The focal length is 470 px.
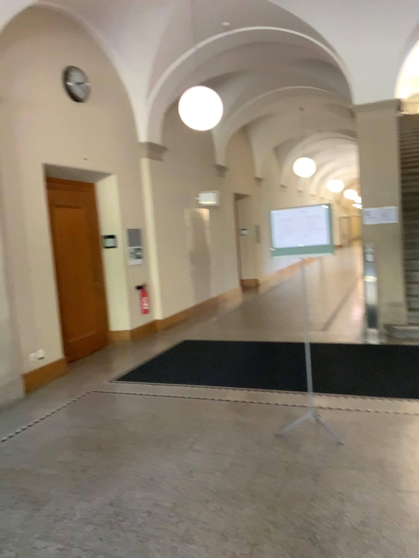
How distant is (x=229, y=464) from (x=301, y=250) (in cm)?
168

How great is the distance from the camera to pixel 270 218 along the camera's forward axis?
3.67 m

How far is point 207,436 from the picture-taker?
12.3ft

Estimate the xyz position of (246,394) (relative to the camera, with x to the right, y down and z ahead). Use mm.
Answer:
(376, 1203, 4617)

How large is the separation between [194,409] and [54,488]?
151 centimetres

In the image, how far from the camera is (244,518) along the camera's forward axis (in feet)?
8.75

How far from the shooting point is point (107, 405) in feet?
15.0

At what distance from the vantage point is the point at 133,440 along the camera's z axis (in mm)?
3766

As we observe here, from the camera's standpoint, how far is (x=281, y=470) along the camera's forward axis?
3141 millimetres

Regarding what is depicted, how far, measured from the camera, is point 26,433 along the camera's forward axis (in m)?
4.05

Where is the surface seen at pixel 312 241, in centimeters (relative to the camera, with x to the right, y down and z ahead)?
(80, -24, 361)

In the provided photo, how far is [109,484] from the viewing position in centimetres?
313

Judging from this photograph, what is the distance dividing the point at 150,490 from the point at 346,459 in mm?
1347

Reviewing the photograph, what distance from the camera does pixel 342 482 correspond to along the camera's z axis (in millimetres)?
2961

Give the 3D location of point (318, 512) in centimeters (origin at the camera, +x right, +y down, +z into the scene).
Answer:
(63, 137, 267)
